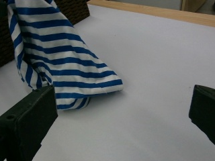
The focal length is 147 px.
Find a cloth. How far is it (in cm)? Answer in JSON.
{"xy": [64, 63], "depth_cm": 23.4}
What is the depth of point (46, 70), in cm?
24.0
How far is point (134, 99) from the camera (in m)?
0.238
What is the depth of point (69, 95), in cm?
23.5
